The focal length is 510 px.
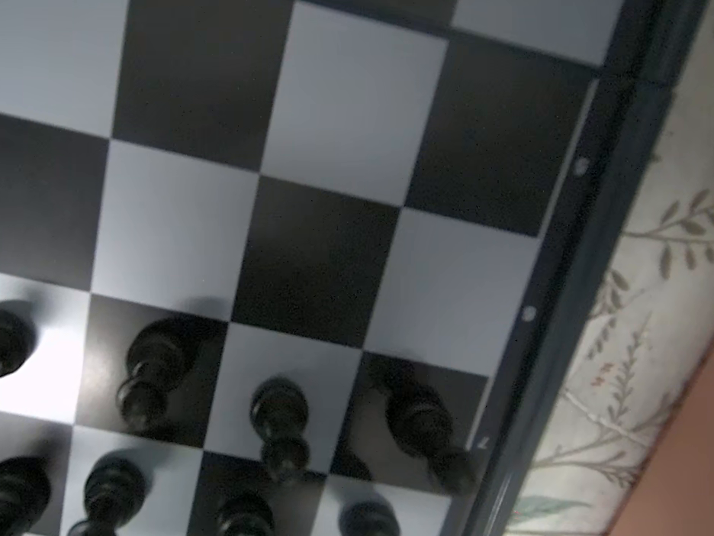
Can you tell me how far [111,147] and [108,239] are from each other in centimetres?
1.6

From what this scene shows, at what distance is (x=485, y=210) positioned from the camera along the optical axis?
0.106 meters

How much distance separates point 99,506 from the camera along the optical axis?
0.088 m

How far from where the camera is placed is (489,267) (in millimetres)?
109

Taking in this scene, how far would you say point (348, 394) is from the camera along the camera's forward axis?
0.351 feet

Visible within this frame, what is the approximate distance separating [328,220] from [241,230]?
0.054ft

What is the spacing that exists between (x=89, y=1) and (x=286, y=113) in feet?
0.123

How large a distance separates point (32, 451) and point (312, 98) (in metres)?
0.087

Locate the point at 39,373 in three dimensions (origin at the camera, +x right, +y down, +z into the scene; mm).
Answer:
(-63, 20, 91)

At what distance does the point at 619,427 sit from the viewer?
0.487ft

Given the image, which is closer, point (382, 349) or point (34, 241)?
point (34, 241)

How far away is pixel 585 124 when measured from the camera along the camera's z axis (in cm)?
10.7

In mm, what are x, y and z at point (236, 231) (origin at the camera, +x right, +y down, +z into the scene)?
(-23, -6, 95)

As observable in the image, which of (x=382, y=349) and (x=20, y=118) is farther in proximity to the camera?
(x=382, y=349)

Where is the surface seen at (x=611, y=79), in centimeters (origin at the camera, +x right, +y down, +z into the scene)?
(4.3, -3.1, 10.6)

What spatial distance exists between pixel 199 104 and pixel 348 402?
0.062 m

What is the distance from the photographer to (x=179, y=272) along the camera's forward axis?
9.4 centimetres

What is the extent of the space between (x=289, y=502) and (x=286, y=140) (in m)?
0.071

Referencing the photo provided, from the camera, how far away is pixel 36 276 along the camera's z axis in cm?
8.7

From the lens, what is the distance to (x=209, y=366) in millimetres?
99
